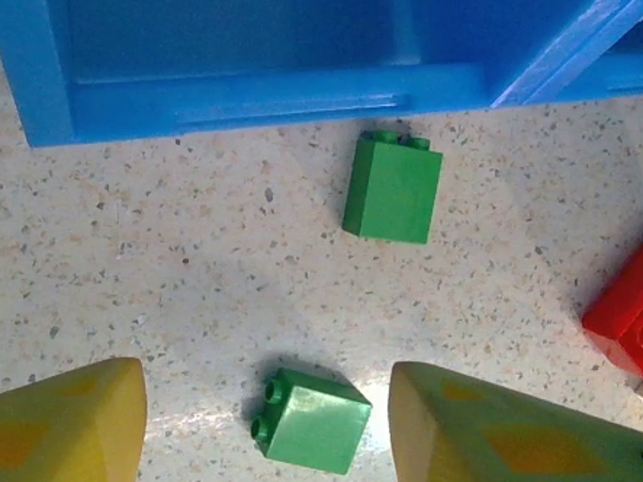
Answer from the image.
Input: In the end effector's frame, what displacement reaches the small green plastic brick at x=311, y=423 (inches)? Number only. Use signs: + is left and up and forward.
Output: -0.7, -4.4, +3.5
Input: Left or right: where is the small green lego at x=395, y=173 relative to the jaws?
Output: right
Input: Along the direction of approach, how far does the small green lego at x=395, y=173 lie ahead of the tips (inches)? Number only.
Output: 5.3
